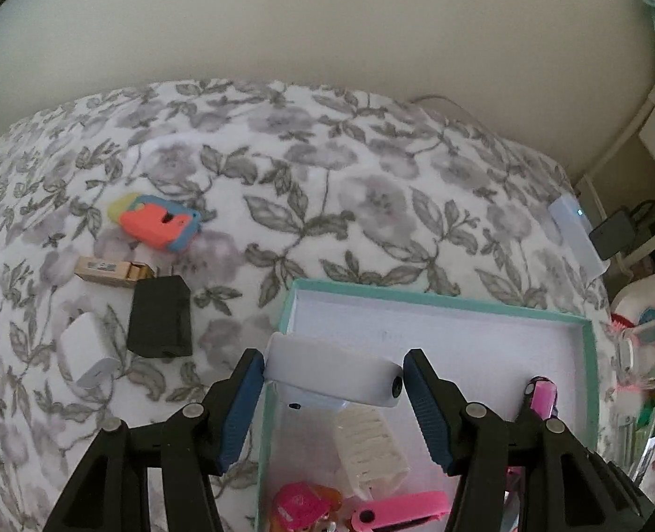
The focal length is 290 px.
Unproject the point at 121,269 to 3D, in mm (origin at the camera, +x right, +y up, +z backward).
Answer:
(-157, -1, -179)

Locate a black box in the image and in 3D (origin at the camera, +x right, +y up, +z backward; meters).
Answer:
(159, 318), at (-0.108, -0.032, -0.161)

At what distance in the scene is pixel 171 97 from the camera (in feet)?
1.028

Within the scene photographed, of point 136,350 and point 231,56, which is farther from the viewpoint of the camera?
point 231,56

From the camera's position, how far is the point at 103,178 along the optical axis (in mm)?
240

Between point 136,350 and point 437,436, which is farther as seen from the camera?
point 136,350

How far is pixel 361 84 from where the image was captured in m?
0.364

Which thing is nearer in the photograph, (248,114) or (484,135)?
(248,114)

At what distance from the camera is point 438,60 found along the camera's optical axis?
1.015 ft

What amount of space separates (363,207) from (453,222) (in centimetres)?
8.9

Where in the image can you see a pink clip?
(398, 512)

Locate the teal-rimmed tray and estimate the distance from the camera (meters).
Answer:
(431, 297), 0.188 meters

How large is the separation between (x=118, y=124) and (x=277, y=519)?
0.461 m

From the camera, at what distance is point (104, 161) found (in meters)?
0.249

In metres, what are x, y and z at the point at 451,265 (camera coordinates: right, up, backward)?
(0.108, 0.002, -0.235)

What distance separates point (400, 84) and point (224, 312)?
0.384m

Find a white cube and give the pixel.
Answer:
(85, 350)

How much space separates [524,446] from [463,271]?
0.642 ft

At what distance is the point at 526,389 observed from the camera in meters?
0.185

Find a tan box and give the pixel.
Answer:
(111, 271)

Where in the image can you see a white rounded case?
(332, 372)

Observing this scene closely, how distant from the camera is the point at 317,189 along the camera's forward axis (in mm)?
253

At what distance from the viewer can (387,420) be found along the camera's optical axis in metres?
0.170
